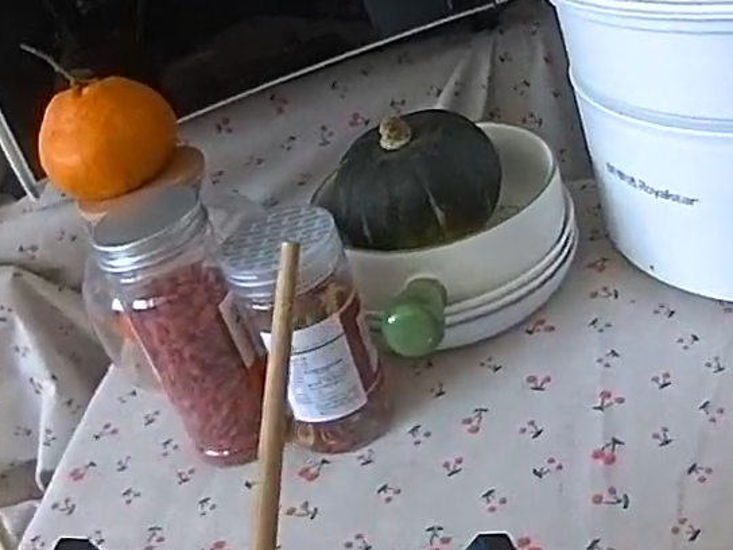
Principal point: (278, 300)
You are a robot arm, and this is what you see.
[request] Write the position of the squash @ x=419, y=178 relative to the camera as x, y, z, in meters, using the axes x right, y down, z forward.
[reply] [0.071, -0.089, 0.438]
[request] Where would the pumpkin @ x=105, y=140 be in the camera's coordinate system (x right, y down, z forward)? Give x, y, z in meters.
[reply] [-0.102, -0.114, 0.447]
